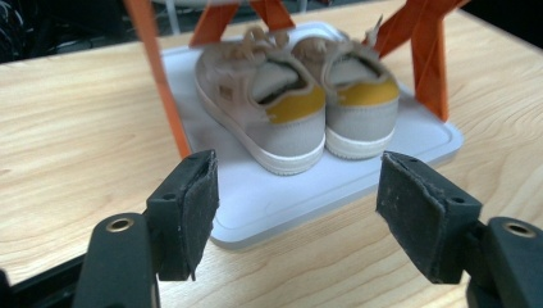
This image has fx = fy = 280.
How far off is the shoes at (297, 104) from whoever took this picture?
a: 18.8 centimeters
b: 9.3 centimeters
a
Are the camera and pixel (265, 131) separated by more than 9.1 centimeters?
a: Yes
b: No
a
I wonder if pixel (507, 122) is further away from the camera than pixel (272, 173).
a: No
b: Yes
b
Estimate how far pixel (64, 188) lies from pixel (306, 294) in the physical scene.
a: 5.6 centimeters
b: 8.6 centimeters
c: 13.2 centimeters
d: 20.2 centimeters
d
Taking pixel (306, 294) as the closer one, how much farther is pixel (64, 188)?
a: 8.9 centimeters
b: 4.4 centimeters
b
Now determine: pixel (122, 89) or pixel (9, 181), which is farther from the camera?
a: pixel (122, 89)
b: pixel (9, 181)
a
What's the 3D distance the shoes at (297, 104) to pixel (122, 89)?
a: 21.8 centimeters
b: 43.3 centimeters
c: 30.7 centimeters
a
